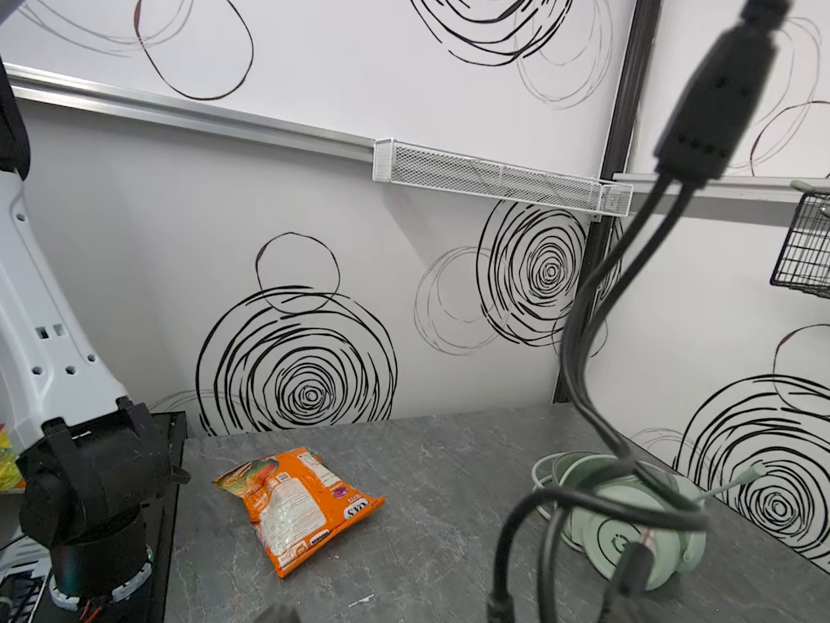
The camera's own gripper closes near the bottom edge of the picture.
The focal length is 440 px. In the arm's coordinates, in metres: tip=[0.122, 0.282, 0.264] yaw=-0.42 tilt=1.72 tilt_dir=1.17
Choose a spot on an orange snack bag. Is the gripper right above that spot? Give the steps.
Orange snack bag: pixel (298, 501)
Spot straight below the gripper: below the image
Error right in the image ≈ -0.131 m
Error up in the image ≈ 0.330 m
Image right, in the arm's axes = (cos(yaw), sin(yaw)) = (cos(-0.42), sin(-0.42)) = (0.913, -0.408)
Image up, in the arm's axes = (-sin(yaw), cos(yaw)) = (0.408, 0.913)
Move = error right × image right + error up × image up = -0.131 × (0.913, -0.408) + 0.330 × (0.408, 0.913) = (0.015, 0.355) m
New position = tip + move = (0.122, 0.282) + (0.015, 0.355) = (0.137, 0.637) m
Distance to move = √(0.015² + 0.355²) = 0.355 m
Lined up (within 0.02 m)? 0.355 ≥ 0.02, so no
